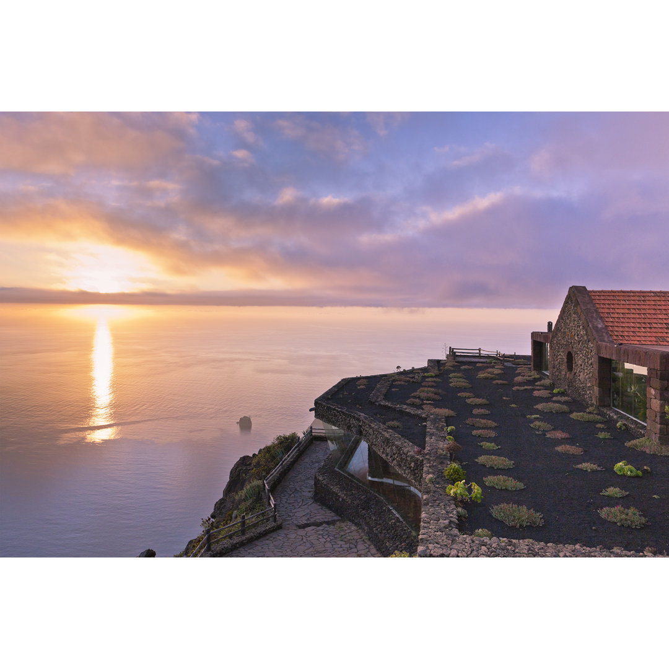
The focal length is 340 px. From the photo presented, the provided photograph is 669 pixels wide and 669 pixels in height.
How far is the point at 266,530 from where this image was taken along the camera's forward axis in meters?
15.5

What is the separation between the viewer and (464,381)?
25250mm

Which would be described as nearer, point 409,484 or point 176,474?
point 409,484

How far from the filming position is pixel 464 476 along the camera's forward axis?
33.2 ft

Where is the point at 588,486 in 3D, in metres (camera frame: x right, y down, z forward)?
(7.32, 4.39, 9.79)

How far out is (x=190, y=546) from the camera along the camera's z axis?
22031 mm

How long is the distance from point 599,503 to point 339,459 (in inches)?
536

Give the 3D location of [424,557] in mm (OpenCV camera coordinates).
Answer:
(1870, 4652, 7086)

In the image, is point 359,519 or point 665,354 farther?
point 359,519

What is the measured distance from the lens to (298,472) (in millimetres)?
22953

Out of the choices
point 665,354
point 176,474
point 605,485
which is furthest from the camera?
point 176,474

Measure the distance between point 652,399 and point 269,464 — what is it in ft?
76.7

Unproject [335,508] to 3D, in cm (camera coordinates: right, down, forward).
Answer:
(5, 892, 1736)

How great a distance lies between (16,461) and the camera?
70750 millimetres

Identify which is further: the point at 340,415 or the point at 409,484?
the point at 340,415

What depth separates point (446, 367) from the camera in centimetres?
3388

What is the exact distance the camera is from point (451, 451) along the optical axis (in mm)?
11930

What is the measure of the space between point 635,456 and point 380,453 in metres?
8.94

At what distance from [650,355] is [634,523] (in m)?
7.97

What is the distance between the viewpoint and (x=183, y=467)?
64.5 meters

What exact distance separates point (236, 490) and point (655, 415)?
27761mm

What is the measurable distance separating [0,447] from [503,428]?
107m

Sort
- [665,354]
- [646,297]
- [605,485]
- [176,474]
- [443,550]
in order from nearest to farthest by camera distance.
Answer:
[443,550]
[605,485]
[665,354]
[646,297]
[176,474]
